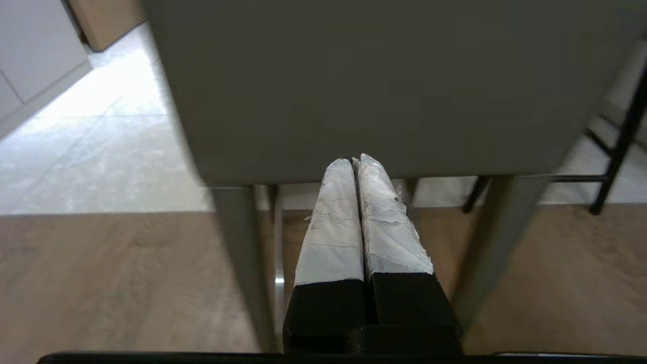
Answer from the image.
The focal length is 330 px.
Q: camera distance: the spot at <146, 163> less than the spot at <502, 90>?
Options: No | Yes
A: No
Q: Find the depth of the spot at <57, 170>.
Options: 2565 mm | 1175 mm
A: 1175 mm
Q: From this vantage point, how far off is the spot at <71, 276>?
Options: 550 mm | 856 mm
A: 856 mm
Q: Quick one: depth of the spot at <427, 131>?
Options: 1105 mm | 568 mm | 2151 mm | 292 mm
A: 292 mm
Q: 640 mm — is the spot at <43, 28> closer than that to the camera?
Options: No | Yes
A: No
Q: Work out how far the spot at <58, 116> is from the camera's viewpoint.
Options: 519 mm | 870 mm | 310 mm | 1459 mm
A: 1459 mm
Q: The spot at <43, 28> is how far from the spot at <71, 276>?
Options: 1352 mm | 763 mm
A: 1352 mm
